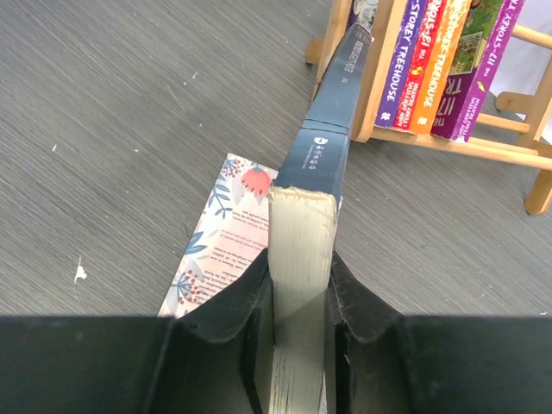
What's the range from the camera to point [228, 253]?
~34.4 cm
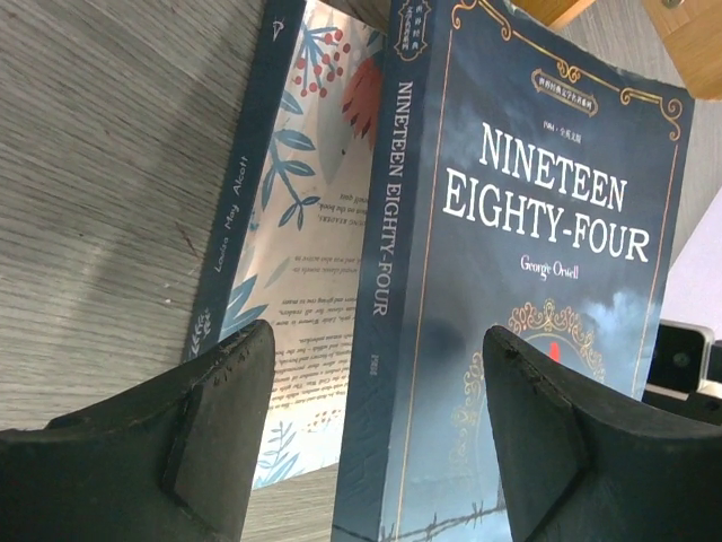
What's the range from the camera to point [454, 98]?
~14.6 cm
